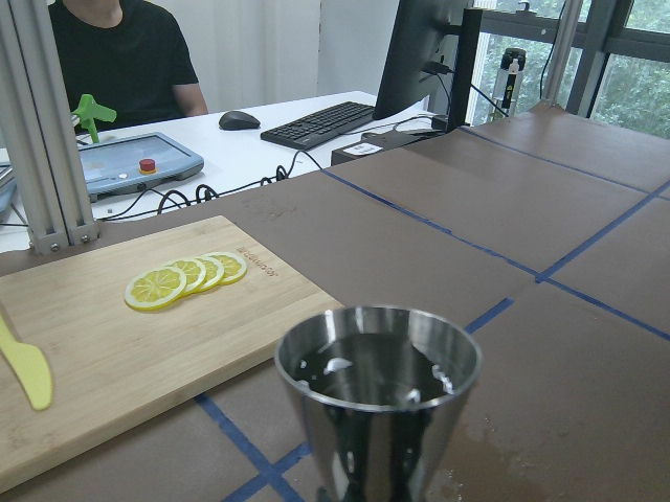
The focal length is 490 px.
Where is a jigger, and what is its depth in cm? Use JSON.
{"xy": [378, 379], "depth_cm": 14.7}
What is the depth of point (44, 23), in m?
0.449
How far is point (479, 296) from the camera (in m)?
0.531
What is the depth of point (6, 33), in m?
0.432
